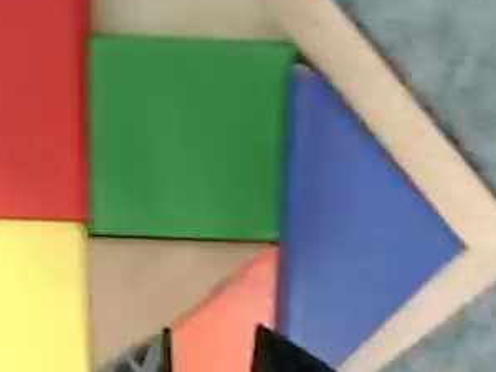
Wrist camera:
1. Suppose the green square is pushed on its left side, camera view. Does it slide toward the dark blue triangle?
yes
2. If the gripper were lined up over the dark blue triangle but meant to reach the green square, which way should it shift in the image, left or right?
left
